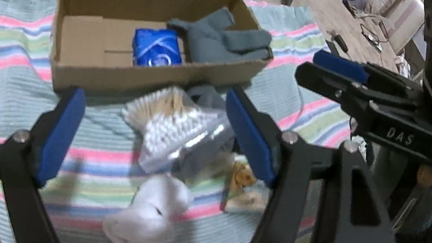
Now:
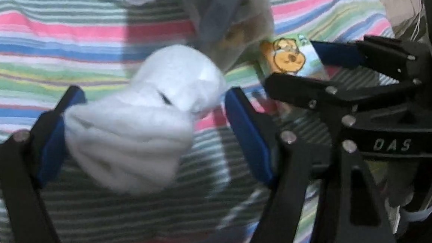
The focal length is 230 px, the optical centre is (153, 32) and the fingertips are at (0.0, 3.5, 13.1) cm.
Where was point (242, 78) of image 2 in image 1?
[207, 187]
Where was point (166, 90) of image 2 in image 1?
[159, 207]
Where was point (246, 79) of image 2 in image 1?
[210, 188]
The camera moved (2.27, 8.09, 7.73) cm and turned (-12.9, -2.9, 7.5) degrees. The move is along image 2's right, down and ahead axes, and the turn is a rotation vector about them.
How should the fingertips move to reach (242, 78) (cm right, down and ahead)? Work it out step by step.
Same point in image 1: (207, 187)
Lens distortion: too large to triangulate
Depth ≈ 15.8 cm
Right of the camera ≈ 6.6 cm
Down from the camera ≈ 3.4 cm
Offset = (right, down, depth) - fingertips = (6.6, 3.4, 15.8) - (0.0, 3.5, 13.1) = (6.6, -0.1, 2.7) cm
Between the fingers? no
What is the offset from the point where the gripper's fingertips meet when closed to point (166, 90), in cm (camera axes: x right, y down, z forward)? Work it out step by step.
Same point in image 1: (159, 207)
Lens distortion: too large to triangulate
Depth ≈ 10.0 cm
Right of the camera = (x - centre x) · depth / focal length = (166 - 153) · 10.0 / 230 = 0.6 cm
Down from the camera = (y - centre y) · depth / focal length = (90 - 32) · 10.0 / 230 = 2.5 cm
Offset = (right, down, depth) - fingertips = (0.6, 2.5, 10.0) - (0.0, 3.5, 13.1) = (0.6, -1.0, -3.1) cm
Between the fingers? maybe
